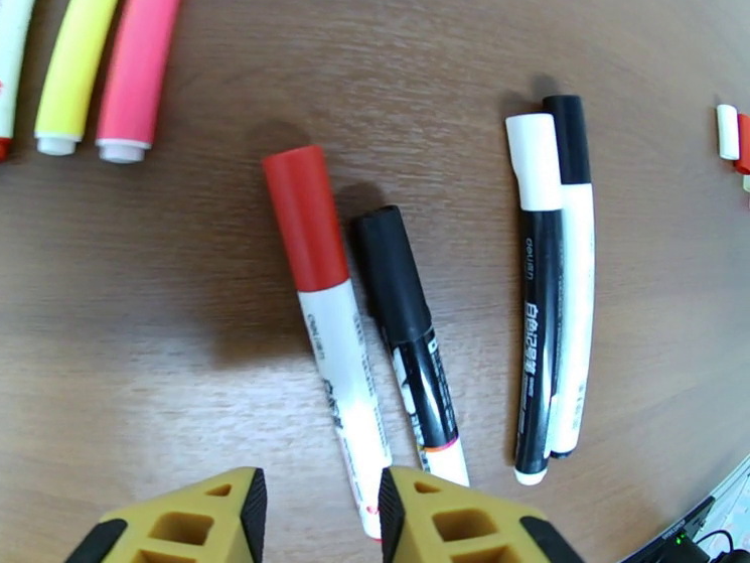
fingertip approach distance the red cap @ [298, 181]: 4.9 cm
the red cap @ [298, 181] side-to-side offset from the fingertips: left 1.0 cm
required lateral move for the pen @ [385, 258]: right
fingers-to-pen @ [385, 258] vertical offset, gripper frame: up 3.3 cm
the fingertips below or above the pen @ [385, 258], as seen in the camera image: below
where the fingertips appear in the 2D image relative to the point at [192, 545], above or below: above
